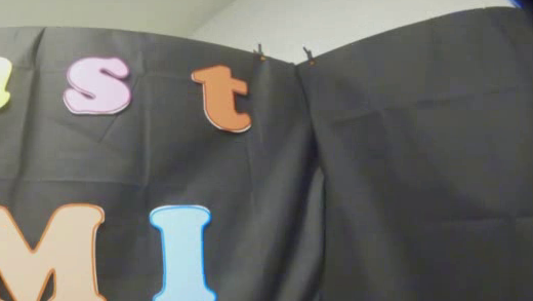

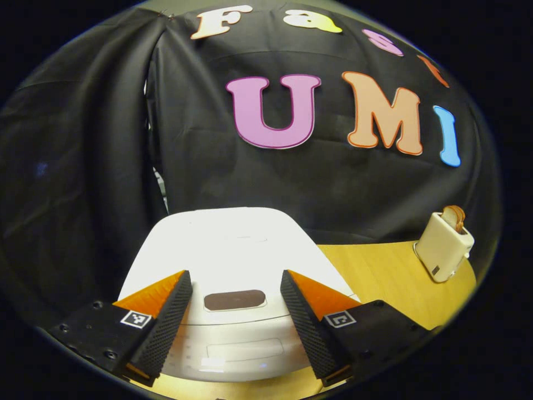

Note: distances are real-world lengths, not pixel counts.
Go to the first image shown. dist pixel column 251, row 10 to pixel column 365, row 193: 2.084 m
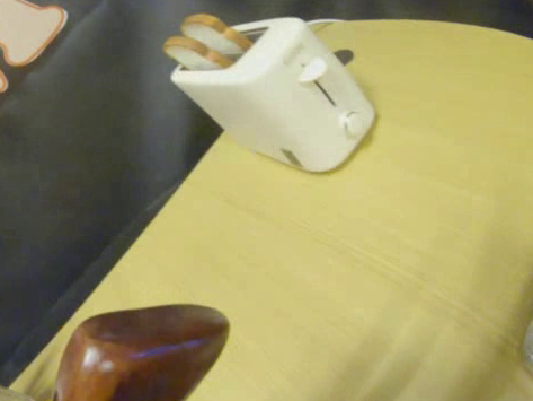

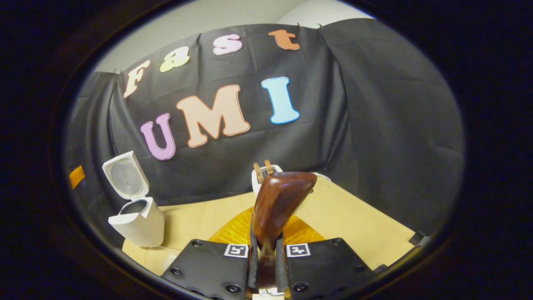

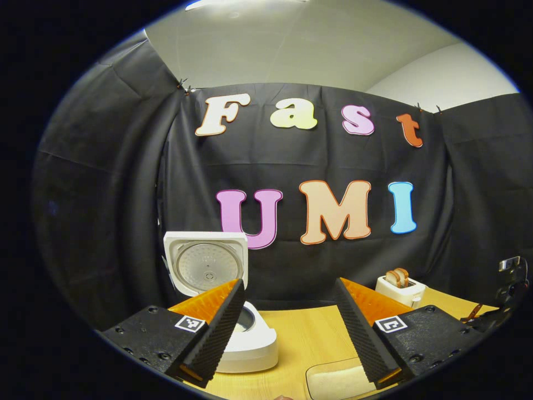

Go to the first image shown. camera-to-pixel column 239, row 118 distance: 1.144 m
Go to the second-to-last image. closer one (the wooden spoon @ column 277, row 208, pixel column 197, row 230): the wooden spoon @ column 277, row 208
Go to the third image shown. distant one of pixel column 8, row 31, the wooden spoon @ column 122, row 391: pixel column 8, row 31
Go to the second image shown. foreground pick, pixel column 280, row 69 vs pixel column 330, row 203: pixel column 280, row 69
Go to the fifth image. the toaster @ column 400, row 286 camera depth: 0.506 m
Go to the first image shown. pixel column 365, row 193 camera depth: 1.037 m
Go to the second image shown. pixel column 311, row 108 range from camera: 0.470 m
